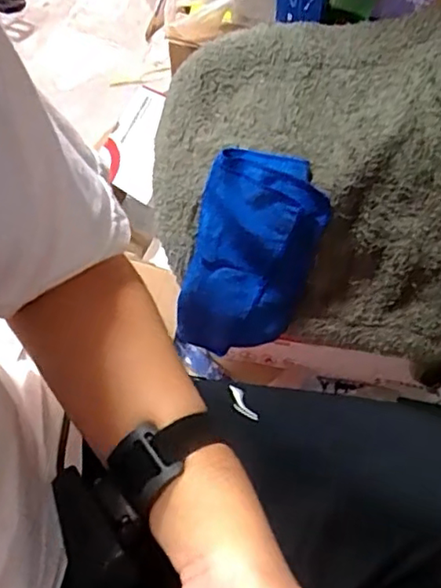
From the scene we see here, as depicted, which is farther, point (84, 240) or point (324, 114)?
point (324, 114)

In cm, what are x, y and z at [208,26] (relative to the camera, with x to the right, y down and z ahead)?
(-2.2, -48.2, 110.2)

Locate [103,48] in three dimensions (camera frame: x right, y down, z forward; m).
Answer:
(-0.296, -0.624, 1.562)

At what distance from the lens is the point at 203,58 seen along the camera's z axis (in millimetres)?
815

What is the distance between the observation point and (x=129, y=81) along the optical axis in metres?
1.521

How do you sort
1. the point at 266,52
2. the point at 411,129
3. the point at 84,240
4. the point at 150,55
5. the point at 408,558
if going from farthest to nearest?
the point at 150,55
the point at 266,52
the point at 411,129
the point at 408,558
the point at 84,240

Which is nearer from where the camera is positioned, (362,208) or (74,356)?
(74,356)

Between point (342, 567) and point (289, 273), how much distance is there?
458mm

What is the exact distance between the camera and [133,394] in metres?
0.355

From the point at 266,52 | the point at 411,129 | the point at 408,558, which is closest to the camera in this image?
the point at 408,558

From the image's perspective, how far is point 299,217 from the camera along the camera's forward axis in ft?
2.532

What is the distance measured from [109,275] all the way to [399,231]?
1.657ft

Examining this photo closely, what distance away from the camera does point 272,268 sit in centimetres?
82.3

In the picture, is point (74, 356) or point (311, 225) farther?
point (311, 225)

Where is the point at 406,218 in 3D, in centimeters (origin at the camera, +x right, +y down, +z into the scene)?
(23.7, -9.6, 77.8)

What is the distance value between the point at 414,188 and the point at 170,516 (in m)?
0.571

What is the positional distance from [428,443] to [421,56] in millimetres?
511

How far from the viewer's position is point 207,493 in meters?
0.321

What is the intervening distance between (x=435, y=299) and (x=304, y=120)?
0.950 ft

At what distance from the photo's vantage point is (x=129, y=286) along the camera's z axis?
383mm

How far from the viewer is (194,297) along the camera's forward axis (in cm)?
84.8

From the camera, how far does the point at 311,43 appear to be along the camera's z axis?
0.831 metres

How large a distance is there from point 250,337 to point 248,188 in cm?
22.5
